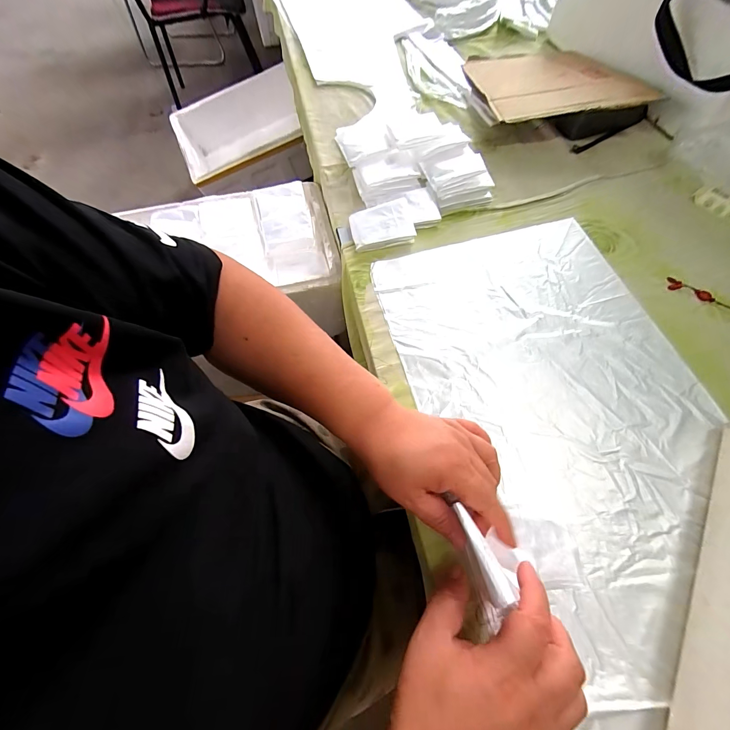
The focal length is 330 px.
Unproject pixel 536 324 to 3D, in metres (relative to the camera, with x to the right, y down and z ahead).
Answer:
(0.211, -0.050, 0.403)

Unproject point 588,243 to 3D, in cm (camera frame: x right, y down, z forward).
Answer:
(31.3, -16.9, 45.5)

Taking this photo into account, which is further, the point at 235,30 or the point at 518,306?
the point at 235,30

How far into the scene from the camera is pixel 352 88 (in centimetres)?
68.3

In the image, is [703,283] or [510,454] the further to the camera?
[703,283]

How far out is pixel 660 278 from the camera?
1.399 ft

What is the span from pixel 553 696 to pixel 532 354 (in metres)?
0.293

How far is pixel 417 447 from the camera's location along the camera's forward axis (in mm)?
275

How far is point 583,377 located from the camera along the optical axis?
0.369 m

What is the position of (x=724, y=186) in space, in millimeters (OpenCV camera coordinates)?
(495, -245, 445)

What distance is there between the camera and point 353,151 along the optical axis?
1.703ft

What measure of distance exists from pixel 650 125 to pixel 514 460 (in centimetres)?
65.4

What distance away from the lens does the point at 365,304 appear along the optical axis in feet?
1.415

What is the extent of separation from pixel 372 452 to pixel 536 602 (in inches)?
6.06

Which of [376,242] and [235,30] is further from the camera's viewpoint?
[235,30]

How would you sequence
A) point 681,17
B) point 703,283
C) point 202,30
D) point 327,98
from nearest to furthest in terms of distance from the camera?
point 703,283, point 681,17, point 327,98, point 202,30

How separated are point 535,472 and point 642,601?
0.123 meters

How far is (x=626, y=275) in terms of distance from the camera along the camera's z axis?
17.08 inches

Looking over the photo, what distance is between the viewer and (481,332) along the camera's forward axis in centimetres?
40.2

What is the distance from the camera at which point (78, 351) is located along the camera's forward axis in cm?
15.8

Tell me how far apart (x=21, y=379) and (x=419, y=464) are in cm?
24.1

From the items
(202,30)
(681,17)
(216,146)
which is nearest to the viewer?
(681,17)

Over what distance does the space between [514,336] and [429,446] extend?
203 mm
